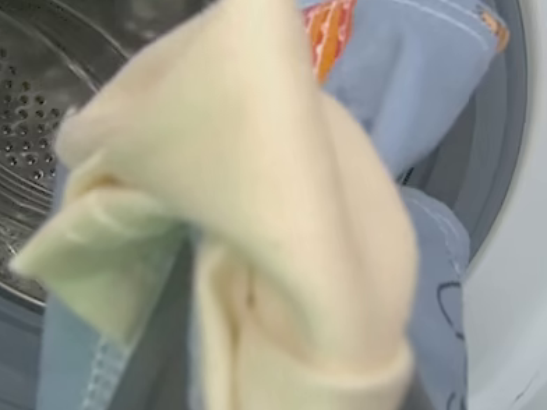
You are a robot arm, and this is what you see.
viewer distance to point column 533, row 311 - 386 millimeters
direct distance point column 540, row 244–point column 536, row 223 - 14 millimeters
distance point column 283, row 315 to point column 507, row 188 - 303 millimeters
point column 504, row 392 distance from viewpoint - 399 millimeters
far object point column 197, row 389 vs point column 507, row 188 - point column 507, row 188
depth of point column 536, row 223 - 359 millimeters
